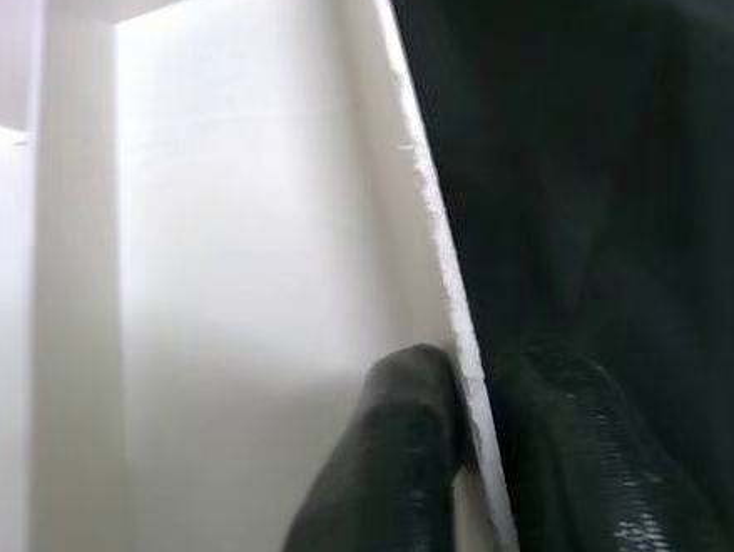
> Which one is closer to the lens, pixel (684, 497) or pixel (380, 378), in this image?
Pixel (684, 497)
> Which one is closer to the lens, pixel (522, 504) or pixel (142, 529), in this image?
Pixel (522, 504)
> Which one is closer to the lens, pixel (171, 266) or pixel (415, 469), in this image?
Pixel (415, 469)
> Let me know whether pixel (163, 454) is farther from the camera than 0.1 m.
Yes
> Compute the norm of the vector from pixel (171, 266) to pixel (142, 529). I need it in meters. A rough figure will do.
0.07 m
